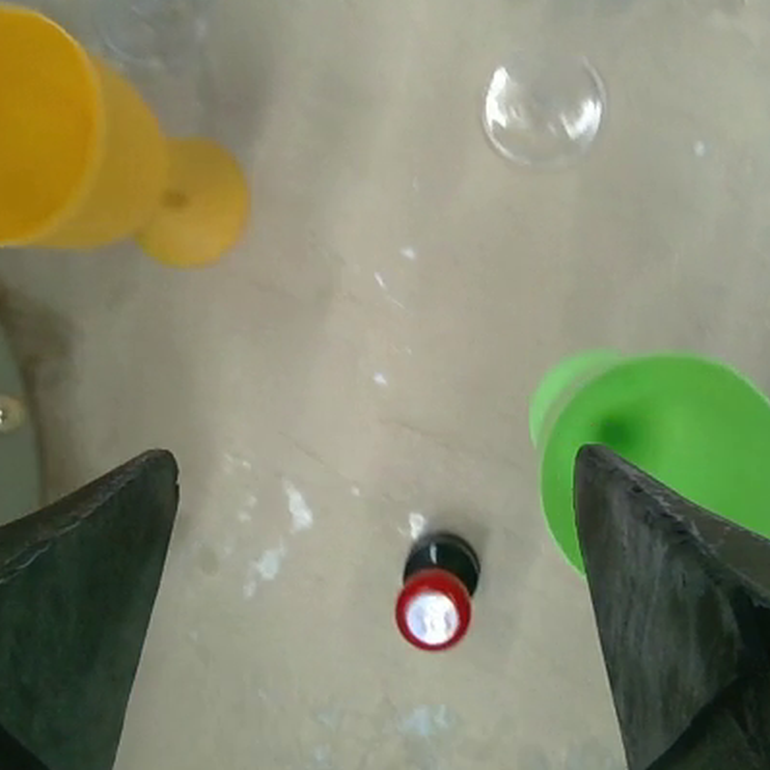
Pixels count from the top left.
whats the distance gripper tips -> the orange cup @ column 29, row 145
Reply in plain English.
The distance from the fingertips to the orange cup @ column 29, row 145 is 25.6 cm.
